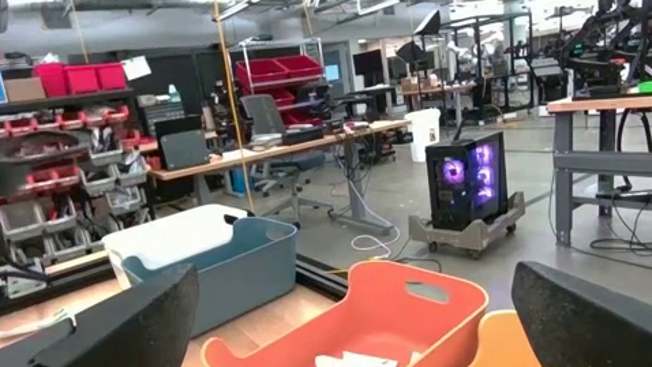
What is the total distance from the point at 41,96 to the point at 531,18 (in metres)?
4.656

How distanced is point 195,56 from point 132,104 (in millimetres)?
1895

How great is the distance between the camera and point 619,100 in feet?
5.467

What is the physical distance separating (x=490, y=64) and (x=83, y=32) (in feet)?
14.043

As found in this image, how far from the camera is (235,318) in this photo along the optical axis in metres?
0.520

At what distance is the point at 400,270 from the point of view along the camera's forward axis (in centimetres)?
41.8

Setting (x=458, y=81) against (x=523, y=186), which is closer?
(x=523, y=186)

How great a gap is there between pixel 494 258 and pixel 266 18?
3.681 meters

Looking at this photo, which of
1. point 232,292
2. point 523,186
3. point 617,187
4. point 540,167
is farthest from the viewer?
point 540,167

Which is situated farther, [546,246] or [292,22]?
[292,22]

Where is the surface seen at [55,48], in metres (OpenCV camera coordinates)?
(-2.730, -1.358, 4.387)

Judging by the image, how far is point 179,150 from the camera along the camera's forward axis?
84.40 inches

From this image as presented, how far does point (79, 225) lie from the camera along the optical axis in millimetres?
1933

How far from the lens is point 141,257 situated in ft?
1.851

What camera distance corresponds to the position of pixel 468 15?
16.586 feet

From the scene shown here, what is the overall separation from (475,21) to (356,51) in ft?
4.331

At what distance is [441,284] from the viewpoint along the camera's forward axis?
1.279 feet

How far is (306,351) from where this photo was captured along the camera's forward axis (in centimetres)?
39.3

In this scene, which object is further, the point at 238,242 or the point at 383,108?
the point at 383,108

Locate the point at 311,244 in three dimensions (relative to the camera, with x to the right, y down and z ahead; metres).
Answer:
(-0.099, 0.415, 2.950)

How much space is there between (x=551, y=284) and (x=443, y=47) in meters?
5.161

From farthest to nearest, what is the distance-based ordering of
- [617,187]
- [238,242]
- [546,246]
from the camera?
[617,187] → [546,246] → [238,242]

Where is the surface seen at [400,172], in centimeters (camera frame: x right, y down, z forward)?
(73.9, -10.4, 446.0)
